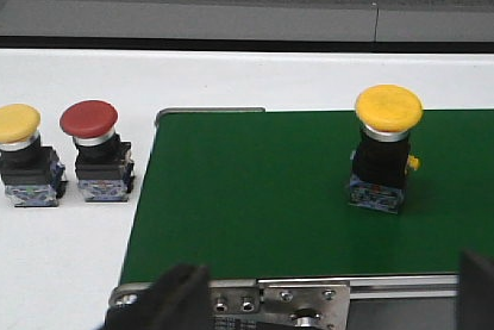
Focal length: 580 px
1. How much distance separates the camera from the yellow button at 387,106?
about 32.2cm
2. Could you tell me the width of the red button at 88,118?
about 3.8cm
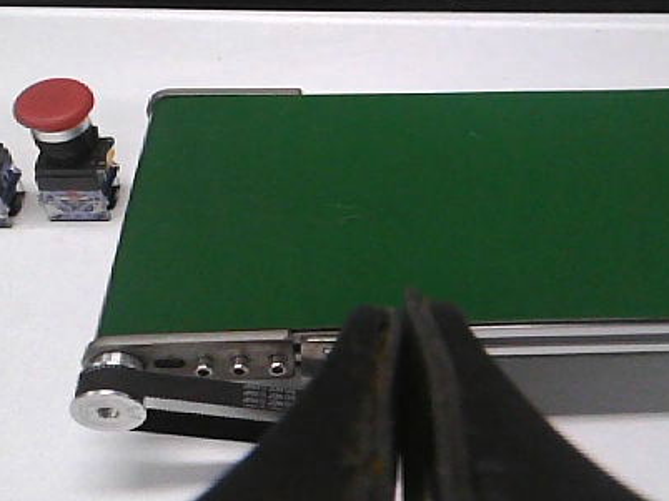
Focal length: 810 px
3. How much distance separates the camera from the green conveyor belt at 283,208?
about 37.3cm
